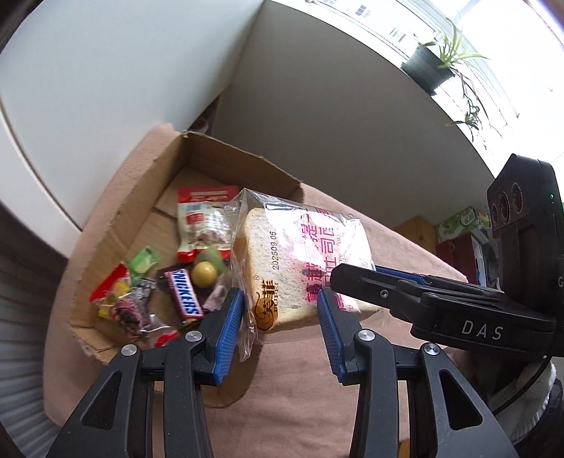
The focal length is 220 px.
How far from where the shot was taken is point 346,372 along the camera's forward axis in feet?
0.202

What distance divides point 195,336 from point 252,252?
5.2 cm

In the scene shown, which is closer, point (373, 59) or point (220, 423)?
point (220, 423)

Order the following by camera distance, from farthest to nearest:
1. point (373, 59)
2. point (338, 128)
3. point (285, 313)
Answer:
point (338, 128), point (373, 59), point (285, 313)

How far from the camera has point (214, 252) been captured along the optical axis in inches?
8.82

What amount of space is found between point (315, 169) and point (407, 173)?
1.184 feet

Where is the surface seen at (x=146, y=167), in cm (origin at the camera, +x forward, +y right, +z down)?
(25.3, -18.1, -8.3)

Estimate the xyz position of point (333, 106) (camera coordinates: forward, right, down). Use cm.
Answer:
(59.5, 15.5, -37.3)

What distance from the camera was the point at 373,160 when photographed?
0.732 metres

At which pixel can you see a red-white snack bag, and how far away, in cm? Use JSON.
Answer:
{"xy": [204, 218], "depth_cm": 23.8}

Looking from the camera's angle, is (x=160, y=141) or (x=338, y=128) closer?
(x=160, y=141)

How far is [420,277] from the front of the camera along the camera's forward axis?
5.22 inches

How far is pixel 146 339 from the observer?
0.563 feet

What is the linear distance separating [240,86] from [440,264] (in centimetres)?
74.6

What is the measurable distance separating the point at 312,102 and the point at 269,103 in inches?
5.37

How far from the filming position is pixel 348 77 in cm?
50.3

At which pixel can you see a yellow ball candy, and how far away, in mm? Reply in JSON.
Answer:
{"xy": [205, 273], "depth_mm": 209}

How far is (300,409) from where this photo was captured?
8.02 inches

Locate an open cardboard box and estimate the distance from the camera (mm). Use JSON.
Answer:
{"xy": [235, 157], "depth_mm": 251}

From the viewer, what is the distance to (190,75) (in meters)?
0.316
